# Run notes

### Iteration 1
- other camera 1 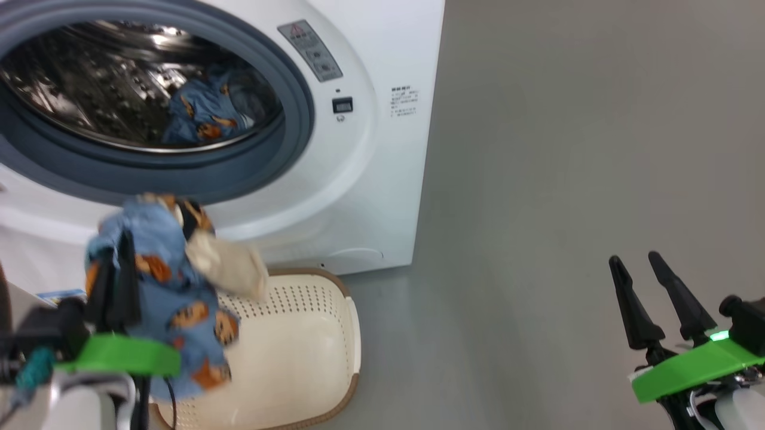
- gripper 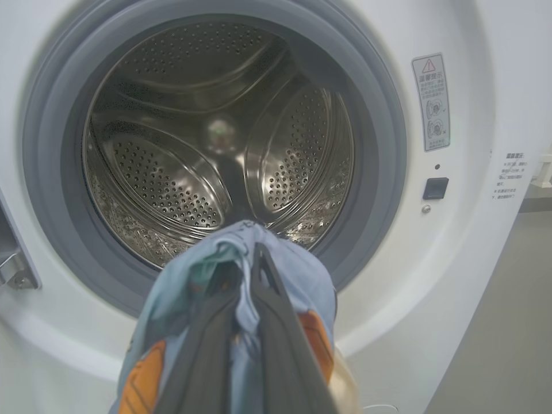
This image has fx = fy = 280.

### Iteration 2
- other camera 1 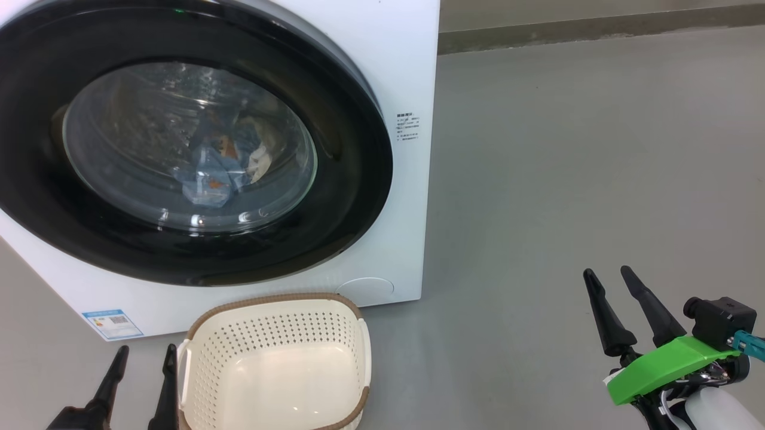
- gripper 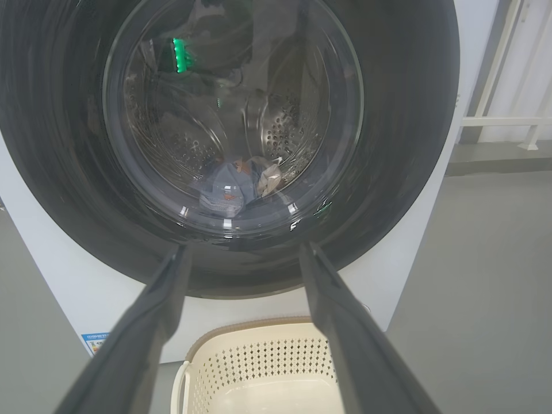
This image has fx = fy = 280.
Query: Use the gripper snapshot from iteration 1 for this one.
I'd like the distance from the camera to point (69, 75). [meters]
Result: The camera is 0.165 metres from point (69, 75).
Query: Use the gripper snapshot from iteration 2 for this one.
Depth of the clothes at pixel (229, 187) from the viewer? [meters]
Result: 0.419 metres from the camera.
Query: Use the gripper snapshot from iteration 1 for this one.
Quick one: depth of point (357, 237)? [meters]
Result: Approximately 0.285 metres.
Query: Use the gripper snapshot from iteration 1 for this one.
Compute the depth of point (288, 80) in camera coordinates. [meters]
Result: I'd say 0.457 metres.
